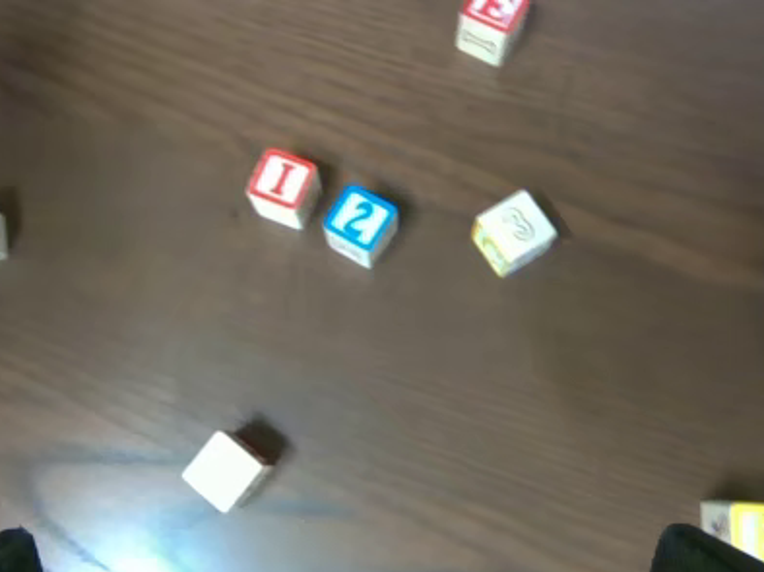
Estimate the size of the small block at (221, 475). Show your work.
Actual size ≈ 3.2 cm
Endpoints: (204, 497), (244, 448)
Size in the image = √((244 − 204)² + (497 − 448)²) = 63 px
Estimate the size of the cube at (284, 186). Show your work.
Actual size ≈ 3.7 cm
Endpoints: (271, 220), (297, 157)
Size in the image = √((297 − 271)² + (220 − 157)²) = 68 px
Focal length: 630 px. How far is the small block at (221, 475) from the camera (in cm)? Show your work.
Depth = focal length × actual size ÷ size in the image = 630 × 3.2 ÷ 63 = 32.0 cm
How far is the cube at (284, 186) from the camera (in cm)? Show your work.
Depth = focal length × actual size ÷ size in the image = 630 × 3.7 ÷ 68 = 34.3 cm
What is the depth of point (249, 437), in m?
0.351
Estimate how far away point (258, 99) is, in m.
0.391
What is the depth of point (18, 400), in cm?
36.7
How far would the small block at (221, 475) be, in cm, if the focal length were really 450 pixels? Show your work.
Depth = focal length × actual size ÷ size in the image = 450 × 3.2 ÷ 63 = 22.9 cm
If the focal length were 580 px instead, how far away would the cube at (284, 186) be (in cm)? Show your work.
Depth = focal length × actual size ÷ size in the image = 580 × 3.7 ÷ 68 = 31.6 cm
